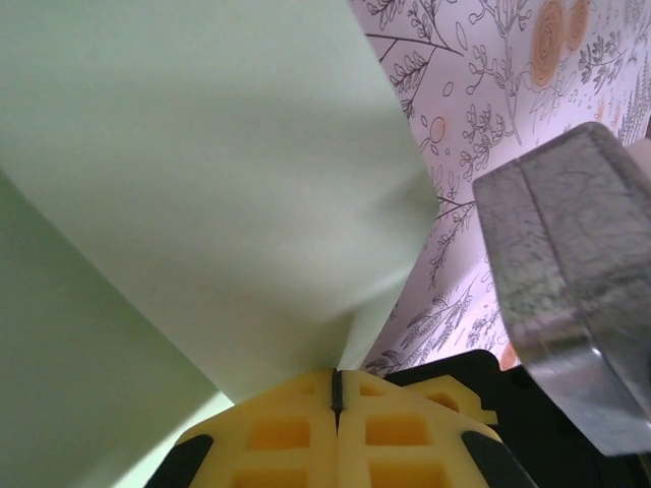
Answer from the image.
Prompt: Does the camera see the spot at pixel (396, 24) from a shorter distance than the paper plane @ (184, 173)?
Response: No.

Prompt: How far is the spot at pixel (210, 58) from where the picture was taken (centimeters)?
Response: 7.1 centimeters.

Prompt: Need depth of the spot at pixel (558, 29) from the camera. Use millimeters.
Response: 188 millimeters.

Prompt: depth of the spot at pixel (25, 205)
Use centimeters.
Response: 6.0 centimeters.

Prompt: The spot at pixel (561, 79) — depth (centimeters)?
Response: 21.0 centimeters.

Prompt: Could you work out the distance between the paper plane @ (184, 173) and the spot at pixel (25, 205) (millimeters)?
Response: 24 millimeters.

